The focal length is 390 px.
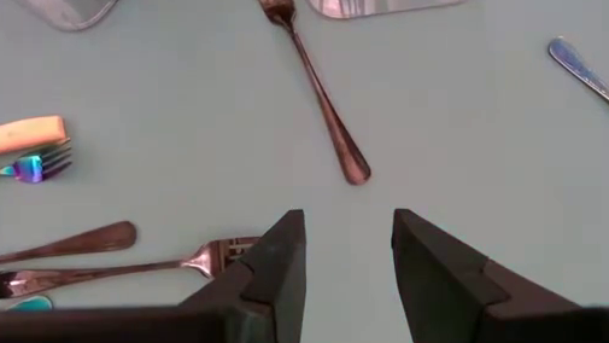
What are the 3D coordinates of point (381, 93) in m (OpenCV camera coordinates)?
(0.061, -0.061, 0.306)

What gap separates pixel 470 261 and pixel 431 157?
9.13 inches

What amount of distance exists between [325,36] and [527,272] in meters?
0.235

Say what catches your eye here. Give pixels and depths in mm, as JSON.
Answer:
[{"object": "dark fork", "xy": [311, 75], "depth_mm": 306}]

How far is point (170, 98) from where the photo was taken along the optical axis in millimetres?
303

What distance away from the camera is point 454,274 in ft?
0.228

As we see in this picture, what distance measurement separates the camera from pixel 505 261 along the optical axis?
0.921 feet

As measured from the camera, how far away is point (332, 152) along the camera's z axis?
0.971ft

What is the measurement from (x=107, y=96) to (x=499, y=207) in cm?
31.0

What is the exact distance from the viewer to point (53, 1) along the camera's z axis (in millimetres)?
316

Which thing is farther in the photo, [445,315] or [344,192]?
[344,192]

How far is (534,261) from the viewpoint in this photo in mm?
281

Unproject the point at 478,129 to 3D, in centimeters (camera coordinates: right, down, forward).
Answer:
(13.5, -3.2, 30.1)

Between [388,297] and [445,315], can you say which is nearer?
[445,315]

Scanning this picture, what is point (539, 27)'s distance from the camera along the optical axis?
12.57 inches

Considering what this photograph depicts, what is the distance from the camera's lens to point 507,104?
0.305 metres

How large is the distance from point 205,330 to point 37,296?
0.302 metres

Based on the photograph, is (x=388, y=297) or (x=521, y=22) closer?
(x=388, y=297)
